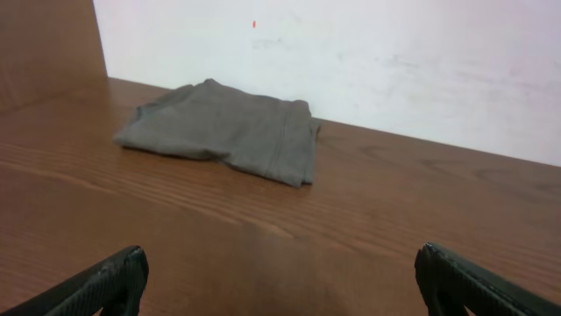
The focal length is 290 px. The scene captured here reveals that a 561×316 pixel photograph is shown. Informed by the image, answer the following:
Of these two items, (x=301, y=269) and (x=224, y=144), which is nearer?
(x=301, y=269)

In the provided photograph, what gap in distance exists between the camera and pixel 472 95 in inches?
20.55

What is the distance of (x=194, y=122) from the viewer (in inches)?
19.11

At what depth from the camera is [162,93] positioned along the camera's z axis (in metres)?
0.61

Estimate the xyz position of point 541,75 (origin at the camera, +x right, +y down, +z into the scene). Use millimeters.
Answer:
(448, -144, 488)

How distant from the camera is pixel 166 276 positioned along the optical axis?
26.5 cm

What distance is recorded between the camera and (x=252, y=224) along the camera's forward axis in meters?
0.33

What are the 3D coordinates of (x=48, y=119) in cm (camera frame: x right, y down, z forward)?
(-39.2, -6.6, 47.2)

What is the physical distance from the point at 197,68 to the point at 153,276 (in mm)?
449

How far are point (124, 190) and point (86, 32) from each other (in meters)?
0.41

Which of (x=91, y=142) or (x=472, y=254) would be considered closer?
(x=472, y=254)

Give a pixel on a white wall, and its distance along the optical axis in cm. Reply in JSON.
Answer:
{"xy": [351, 53], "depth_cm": 52.4}

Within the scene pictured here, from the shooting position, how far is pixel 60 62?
537 mm

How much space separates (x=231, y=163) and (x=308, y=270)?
0.619 feet

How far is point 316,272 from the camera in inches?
11.34

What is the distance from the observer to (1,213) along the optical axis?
0.30m

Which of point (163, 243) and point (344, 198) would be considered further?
point (344, 198)

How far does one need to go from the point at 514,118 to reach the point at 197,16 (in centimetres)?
63.0
